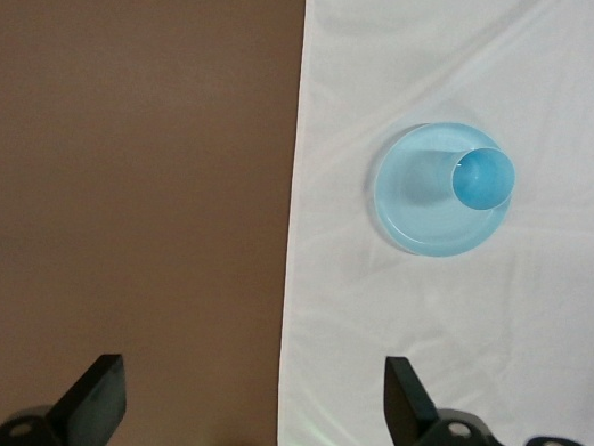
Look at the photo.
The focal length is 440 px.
[request] Is it more than 43 cm from the camera to the spot at [316, 172]?
[reply] yep
[request] please estimate depth for the spot at [523, 261]
(Unit: cm) A rough figure will do.
[reply] 64 cm
[request] In this picture, how far from the camera is the spot at [40, 277] in cm? A rough figure will do.
[reply] 65 cm
[request] What's the distance from my viewpoint to the spot at [41, 3] in cm? A rough figure will do.
[reply] 57 cm
[request] Work out how far the spot at [523, 261] is from the spot at [384, 282]. (Unit: cm) A rough figure will do.
[reply] 20 cm
[request] At what distance from the camera does the spot at [365, 16] appear in cm? A rough figure will do.
[reply] 57 cm
